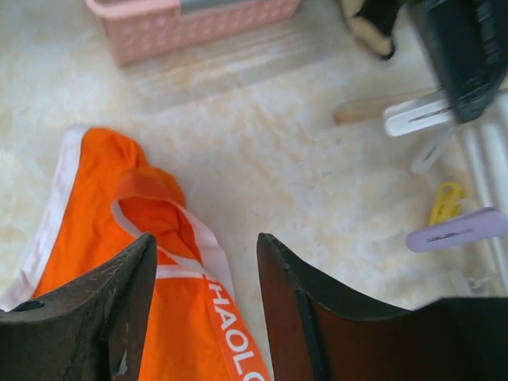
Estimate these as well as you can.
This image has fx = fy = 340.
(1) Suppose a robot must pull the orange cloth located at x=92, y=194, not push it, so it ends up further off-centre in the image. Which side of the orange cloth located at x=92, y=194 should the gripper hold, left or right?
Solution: left
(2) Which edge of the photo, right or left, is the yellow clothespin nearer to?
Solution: right
